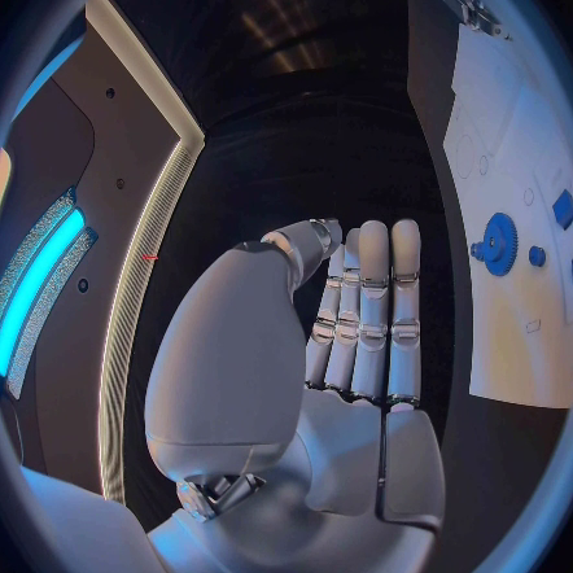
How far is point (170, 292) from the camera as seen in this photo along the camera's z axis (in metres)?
1.17

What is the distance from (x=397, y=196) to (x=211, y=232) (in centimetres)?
113.1

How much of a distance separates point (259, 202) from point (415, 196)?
33.81 inches

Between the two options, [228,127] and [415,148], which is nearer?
[415,148]

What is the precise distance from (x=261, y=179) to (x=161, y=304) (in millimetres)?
1074

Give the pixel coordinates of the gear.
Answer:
(497, 243)

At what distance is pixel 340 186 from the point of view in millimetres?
836

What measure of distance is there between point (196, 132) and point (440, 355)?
8.598ft

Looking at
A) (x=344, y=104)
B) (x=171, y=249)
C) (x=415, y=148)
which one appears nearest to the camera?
(x=415, y=148)

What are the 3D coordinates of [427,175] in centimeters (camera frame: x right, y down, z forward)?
(72.0, -45.6, 66.0)

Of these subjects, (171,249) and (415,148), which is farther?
(171,249)

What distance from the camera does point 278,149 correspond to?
1.09 m

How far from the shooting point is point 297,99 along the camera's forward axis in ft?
3.93

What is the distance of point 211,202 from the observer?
4.036ft

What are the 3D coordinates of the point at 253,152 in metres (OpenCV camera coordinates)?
(-0.256, -0.829, 1.198)

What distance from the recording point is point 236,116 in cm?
149.8

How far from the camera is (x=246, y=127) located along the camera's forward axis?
53.77 inches

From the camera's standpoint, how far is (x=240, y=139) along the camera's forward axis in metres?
1.34
